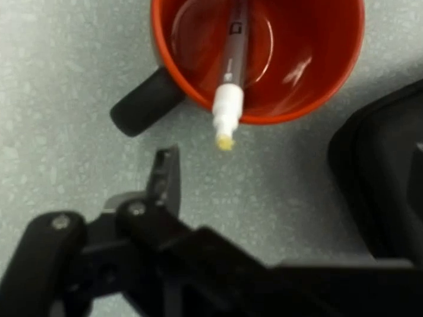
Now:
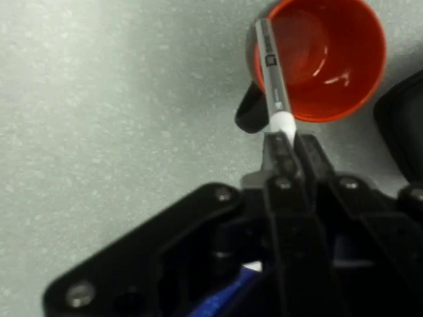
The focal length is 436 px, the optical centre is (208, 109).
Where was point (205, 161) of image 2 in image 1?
[70, 204]
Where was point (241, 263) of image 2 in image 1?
on the gripper
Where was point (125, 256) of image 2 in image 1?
on the gripper
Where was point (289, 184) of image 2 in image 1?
on the gripper
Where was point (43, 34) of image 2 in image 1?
out of view
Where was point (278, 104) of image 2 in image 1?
moved
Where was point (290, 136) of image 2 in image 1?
moved
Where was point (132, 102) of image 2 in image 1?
out of view
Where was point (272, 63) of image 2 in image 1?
moved
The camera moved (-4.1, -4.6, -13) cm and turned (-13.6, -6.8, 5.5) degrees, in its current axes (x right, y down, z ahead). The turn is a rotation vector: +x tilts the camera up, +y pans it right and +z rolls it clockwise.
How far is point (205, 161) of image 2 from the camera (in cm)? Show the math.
Same point in image 1: (70, 204)
Lens distortion: small
Without the rotation = (70, 204) rotated by (13.6, 6.8, -5.5) degrees = (132, 108)
Parallax in x = 132 - 205 = -73 px
Pixels from centre = 132 - 208 = -76 px
Depth = (focal length * move right - pixels from centre * move ahead) / parallax = (436 * (-4.1) - (-76) * (-13)) / (-73) = (-1787.6 - 988) / (-73) = -2775.6 / (-73) = 38.0 cm
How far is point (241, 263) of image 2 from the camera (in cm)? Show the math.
Same point in image 1: it moves with the camera, so can't triangulate
Depth ≈ 12.5 cm
